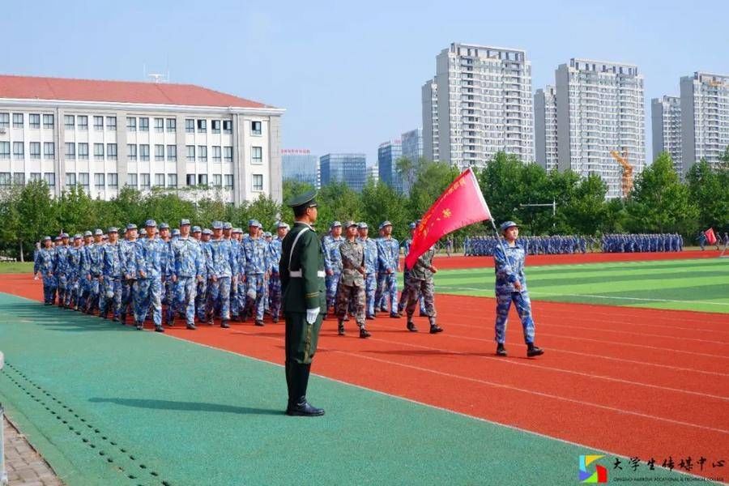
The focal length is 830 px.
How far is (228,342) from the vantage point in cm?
1277

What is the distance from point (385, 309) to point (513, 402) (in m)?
10.3

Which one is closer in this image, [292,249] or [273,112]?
[292,249]

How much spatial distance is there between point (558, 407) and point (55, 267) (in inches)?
699

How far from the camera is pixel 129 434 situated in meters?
6.52

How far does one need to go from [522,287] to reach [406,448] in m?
4.95

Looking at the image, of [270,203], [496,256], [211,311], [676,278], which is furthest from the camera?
[270,203]

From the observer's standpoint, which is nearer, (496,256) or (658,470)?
(658,470)

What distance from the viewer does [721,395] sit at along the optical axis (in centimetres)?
778

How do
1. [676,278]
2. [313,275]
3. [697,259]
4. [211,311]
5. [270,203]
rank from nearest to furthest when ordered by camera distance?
[313,275], [211,311], [676,278], [697,259], [270,203]

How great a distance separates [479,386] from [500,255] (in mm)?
2595

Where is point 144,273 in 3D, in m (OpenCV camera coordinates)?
(-3.98, 0.55, 15.06)

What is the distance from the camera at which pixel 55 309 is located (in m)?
20.3

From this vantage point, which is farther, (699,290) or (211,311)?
(699,290)

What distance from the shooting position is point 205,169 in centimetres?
7512

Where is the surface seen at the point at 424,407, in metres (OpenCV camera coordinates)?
(0.53, 1.45, 7.35)

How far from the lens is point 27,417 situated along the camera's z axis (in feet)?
23.9

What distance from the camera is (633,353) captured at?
10.6m

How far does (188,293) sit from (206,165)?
201 ft

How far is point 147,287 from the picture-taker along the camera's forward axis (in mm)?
15344

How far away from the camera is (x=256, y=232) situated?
16.0 meters

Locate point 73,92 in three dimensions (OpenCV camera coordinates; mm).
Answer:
(-24786, -12789, 70812)

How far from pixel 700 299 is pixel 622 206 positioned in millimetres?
61036
